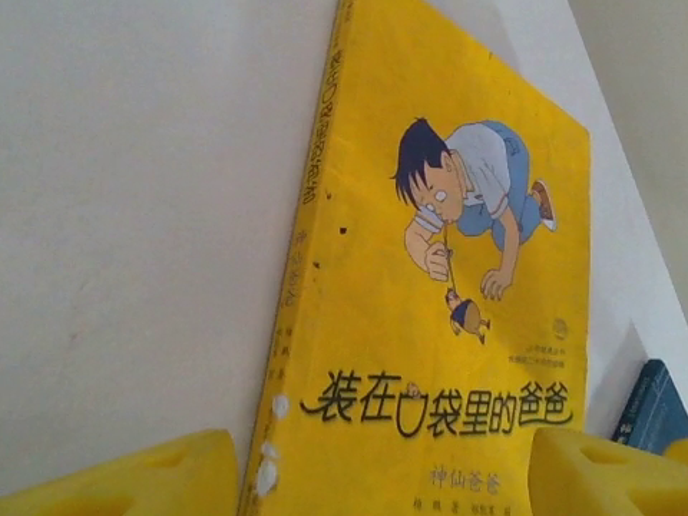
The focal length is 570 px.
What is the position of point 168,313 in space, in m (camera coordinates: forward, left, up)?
(0.145, 0.044, -0.014)

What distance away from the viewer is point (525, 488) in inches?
7.92

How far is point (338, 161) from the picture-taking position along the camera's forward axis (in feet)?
0.583

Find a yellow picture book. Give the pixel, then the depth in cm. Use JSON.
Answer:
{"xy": [445, 336], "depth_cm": 19.1}

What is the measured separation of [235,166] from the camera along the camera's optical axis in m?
0.166

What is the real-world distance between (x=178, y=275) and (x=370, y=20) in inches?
4.51

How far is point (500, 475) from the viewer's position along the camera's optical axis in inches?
7.66

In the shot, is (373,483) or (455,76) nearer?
(373,483)

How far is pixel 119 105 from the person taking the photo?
5.79 inches

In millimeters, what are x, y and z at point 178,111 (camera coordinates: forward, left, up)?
(157, 46, 41)

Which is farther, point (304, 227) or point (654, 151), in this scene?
point (654, 151)

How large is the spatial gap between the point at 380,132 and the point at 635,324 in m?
0.214

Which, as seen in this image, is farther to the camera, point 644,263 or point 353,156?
point 644,263

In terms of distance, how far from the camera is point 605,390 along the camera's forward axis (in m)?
0.278

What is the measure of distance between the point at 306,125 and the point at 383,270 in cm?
5.4

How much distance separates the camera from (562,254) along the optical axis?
24.2cm

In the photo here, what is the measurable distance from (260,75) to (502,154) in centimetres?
10.7

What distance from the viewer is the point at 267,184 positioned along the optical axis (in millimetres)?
171
